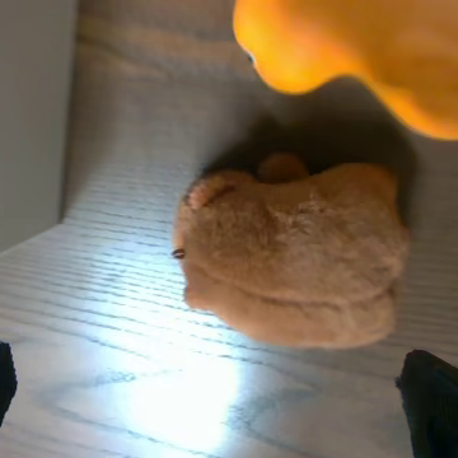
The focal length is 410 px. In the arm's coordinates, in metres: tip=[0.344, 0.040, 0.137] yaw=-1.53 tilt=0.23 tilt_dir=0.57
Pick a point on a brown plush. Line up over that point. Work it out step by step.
Brown plush: at (290, 237)
Spot straight below the gripper: (225, 274)
Offset right in the picture ~ 0.025 m
Offset up in the picture ~ 0.016 m
Picture right, in the arm's axes = (cos(yaw), sin(yaw)) = (cos(-1.53), sin(-1.53)) = (0.041, -0.999)
Picture up, in the arm's axes = (-sin(yaw), cos(yaw)) = (0.999, 0.041)
Move = offset right * picture right + offset up * picture up = 0.025 * (0.041, -0.999) + 0.016 * (0.999, 0.041) = (0.017, -0.024) m
Target = tip + move = (0.344, 0.040) + (0.017, -0.024) = (0.361, 0.016) m
Length of the move = sqrt(0.017**2 + (-0.024)**2) = 0.029 m
Already lined up (within 0.02 m)? 0.029 >= 0.02, so no
